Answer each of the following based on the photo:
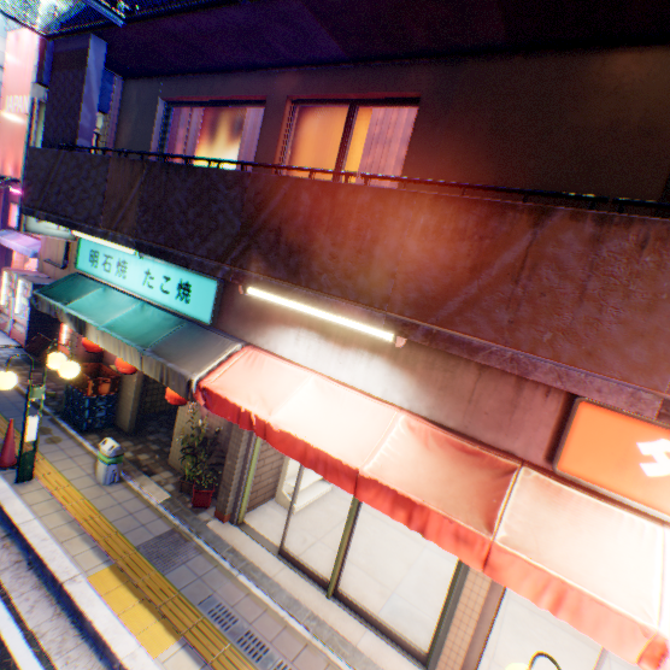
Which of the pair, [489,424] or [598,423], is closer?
[598,423]

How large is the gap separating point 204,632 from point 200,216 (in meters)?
5.05

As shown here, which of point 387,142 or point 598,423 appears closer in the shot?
point 598,423

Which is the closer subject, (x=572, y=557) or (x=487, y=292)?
(x=487, y=292)

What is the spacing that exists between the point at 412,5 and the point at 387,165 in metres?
1.72

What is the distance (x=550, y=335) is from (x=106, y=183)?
624 centimetres

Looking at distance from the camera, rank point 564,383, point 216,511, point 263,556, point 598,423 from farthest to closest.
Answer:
point 216,511, point 263,556, point 598,423, point 564,383

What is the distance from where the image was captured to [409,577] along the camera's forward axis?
6.40 m

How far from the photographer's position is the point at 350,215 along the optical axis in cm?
359

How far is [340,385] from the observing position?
4.94m

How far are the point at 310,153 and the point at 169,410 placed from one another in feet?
25.0

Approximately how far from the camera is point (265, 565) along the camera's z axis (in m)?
5.96

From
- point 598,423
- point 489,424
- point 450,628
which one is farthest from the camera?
point 450,628

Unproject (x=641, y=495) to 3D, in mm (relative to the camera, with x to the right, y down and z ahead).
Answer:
(2627, 1376, 3244)

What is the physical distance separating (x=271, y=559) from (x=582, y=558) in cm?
457

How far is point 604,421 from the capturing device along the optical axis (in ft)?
11.1

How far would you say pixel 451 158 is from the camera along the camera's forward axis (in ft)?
14.4

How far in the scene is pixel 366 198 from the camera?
11.5ft

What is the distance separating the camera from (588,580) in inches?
118

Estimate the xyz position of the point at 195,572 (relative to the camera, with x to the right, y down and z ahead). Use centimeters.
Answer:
(-197, 338, 554)

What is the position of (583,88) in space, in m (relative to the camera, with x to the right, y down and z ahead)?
(2.43, -2.41, 3.71)

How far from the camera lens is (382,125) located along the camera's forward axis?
5228mm

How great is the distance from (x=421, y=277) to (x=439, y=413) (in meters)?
1.76
